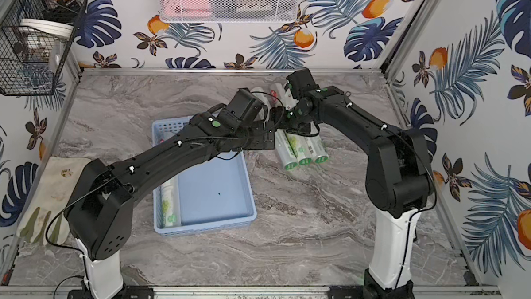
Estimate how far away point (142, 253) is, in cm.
84.1
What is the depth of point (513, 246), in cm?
74.5
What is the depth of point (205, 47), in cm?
122.2
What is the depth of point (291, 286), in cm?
79.3
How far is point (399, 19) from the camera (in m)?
1.109
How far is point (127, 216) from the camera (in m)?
0.475
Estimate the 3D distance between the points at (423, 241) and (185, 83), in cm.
85.7
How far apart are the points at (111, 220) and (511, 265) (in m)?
0.888
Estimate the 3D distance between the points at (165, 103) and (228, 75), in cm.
26.6
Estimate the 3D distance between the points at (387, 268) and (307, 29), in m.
0.770
